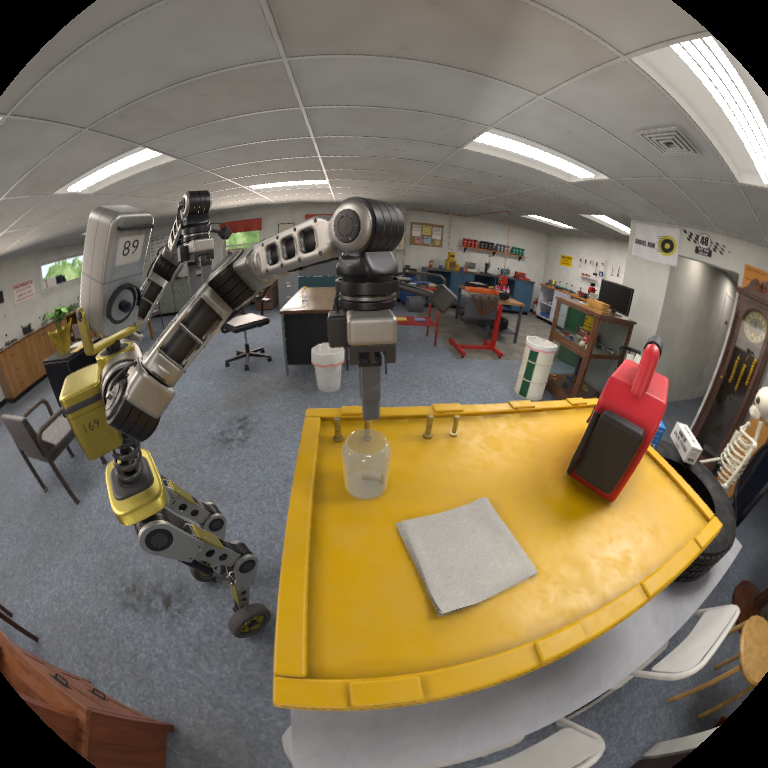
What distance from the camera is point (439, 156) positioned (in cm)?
210.2

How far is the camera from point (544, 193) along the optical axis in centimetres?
263.7

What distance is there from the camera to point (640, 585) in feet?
0.719

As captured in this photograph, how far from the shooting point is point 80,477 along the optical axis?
4.334 feet

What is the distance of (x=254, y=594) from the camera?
1.031 meters

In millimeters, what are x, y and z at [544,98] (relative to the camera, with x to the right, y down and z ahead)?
(800, -1423, 765)

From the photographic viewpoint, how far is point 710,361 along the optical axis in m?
2.747

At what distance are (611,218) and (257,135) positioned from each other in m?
4.299

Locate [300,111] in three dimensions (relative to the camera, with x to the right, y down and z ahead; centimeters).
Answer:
(-52.8, -172.2, 119.4)

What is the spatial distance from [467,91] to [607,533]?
185.5 cm

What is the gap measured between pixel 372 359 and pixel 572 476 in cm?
44.6

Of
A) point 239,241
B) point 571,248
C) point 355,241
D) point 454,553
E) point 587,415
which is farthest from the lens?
point 239,241

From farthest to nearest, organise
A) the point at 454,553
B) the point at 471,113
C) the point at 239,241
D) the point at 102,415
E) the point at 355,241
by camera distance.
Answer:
the point at 239,241 → the point at 471,113 → the point at 102,415 → the point at 454,553 → the point at 355,241

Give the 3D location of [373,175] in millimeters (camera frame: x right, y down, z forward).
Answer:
(-134, -2668, 3034)

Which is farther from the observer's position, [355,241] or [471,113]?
[471,113]

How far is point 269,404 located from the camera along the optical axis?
2546mm

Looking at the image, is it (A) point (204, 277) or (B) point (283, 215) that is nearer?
(A) point (204, 277)

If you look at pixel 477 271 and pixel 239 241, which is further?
pixel 239 241

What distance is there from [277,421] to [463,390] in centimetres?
187.2

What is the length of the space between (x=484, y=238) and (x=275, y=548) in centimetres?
735.0

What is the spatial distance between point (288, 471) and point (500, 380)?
2.545m

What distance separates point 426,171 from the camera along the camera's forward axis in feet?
8.829

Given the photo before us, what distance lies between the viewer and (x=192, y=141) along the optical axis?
126.4cm
